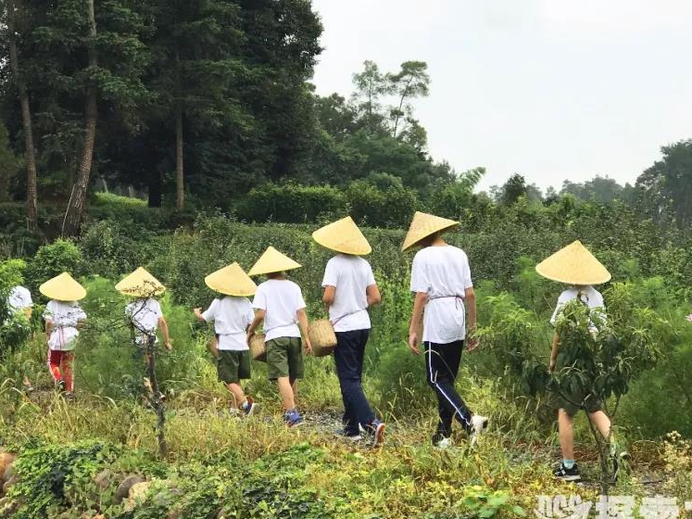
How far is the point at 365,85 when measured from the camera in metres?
63.1

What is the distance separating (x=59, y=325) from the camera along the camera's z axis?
9603 millimetres

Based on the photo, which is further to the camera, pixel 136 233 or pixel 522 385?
pixel 136 233

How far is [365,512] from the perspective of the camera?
5465 mm

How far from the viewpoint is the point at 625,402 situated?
23.3ft

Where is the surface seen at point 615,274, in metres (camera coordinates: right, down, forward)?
(3.32, 0.18, 12.18)

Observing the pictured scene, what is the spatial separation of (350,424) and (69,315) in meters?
3.68

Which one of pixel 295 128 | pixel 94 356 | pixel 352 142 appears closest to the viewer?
pixel 94 356

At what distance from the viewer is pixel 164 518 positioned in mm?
6413

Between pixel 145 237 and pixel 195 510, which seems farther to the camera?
pixel 145 237

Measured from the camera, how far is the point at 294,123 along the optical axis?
114 feet

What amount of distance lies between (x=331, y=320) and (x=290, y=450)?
1.19 metres

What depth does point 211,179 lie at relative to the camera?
106 feet

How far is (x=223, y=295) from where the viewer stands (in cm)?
919

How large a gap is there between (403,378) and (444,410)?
1.66 m

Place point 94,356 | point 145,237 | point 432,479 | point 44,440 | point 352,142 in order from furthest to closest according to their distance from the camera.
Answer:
point 352,142 → point 145,237 → point 94,356 → point 44,440 → point 432,479

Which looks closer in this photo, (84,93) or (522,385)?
(522,385)

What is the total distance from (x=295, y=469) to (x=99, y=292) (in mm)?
5505

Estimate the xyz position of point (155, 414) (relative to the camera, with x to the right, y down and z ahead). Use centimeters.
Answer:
(-156, 127, 790)

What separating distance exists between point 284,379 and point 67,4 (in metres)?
21.2

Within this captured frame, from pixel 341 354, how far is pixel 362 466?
144 centimetres

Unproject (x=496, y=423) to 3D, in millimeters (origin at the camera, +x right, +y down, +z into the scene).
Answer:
(1106, 1207, 7292)

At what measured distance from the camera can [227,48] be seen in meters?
31.2
